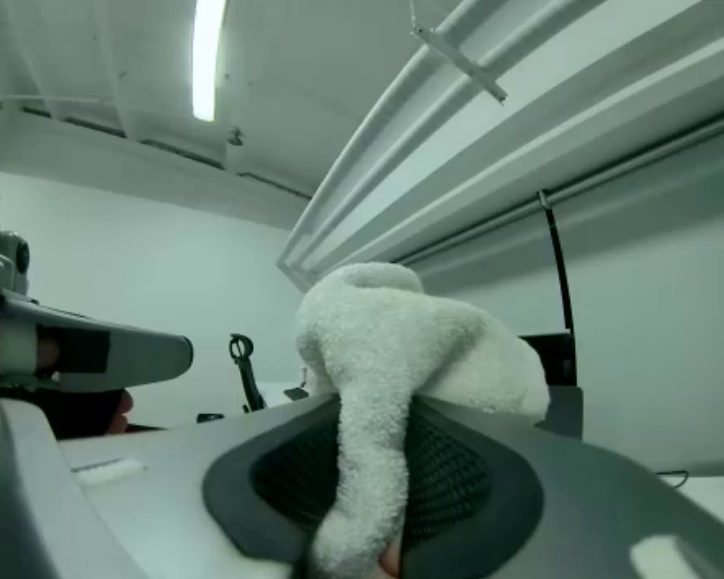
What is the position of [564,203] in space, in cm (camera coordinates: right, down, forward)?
(69.7, -29.5, 65.7)

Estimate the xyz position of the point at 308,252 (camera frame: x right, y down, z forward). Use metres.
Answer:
(-0.425, -0.286, 1.901)

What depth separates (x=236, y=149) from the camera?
6.122ft

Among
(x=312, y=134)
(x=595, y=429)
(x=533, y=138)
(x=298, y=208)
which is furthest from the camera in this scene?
(x=298, y=208)

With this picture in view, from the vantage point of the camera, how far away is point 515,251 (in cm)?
83.0

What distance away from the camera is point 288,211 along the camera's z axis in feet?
8.169

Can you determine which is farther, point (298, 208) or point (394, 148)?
point (298, 208)

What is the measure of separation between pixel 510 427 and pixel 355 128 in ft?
7.218

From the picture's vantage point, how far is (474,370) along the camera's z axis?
0.343ft

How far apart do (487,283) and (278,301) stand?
1.775m

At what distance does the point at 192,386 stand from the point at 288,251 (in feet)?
4.087

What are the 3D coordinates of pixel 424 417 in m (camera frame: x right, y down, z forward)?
(0.023, 0.050, 0.087)

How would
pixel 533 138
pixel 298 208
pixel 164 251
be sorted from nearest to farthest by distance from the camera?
1. pixel 533 138
2. pixel 164 251
3. pixel 298 208

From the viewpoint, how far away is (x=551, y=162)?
0.570 metres

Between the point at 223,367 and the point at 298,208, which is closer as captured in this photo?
the point at 223,367

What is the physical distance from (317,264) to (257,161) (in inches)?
49.33

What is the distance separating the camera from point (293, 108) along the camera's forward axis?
1.629 metres

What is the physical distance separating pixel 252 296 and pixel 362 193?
140.6cm

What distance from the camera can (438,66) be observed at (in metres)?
0.508

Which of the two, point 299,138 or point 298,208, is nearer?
point 299,138

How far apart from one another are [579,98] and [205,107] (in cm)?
191.1

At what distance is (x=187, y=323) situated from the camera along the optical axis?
1665 millimetres

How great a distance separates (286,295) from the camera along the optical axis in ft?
7.316
